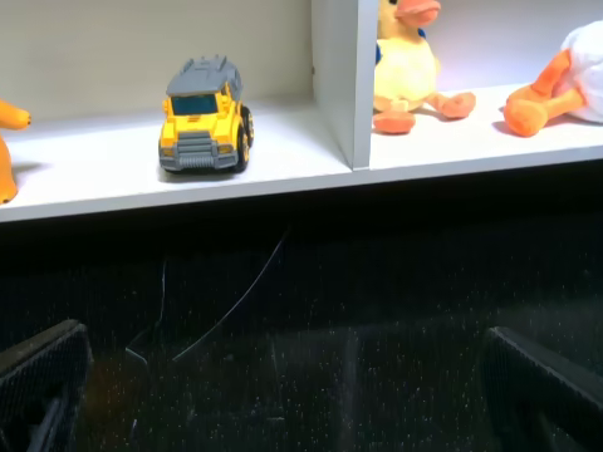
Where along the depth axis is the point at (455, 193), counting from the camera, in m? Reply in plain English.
Depth: 0.462m.
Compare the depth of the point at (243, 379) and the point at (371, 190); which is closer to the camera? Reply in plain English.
Pretty sure it's the point at (243, 379).
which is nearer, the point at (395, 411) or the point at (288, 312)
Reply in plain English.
Pretty sure it's the point at (395, 411).
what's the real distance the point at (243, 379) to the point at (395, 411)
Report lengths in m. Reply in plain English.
0.095m
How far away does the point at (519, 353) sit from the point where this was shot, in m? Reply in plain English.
It's roughly 0.089m from the lens.
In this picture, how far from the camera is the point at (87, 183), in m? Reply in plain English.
0.296m from the camera.
